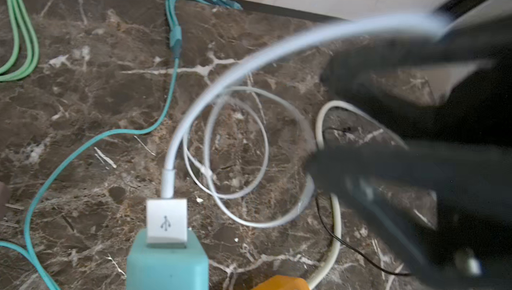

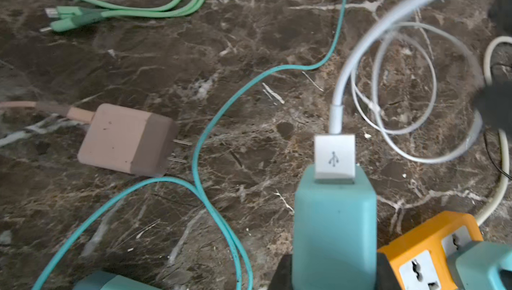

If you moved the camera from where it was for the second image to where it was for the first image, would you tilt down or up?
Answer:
up
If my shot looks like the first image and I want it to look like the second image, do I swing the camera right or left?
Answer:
left
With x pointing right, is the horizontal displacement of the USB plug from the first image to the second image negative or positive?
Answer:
positive
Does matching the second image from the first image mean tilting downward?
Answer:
yes
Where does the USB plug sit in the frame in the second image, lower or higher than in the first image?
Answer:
higher
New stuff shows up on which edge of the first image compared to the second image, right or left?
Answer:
right
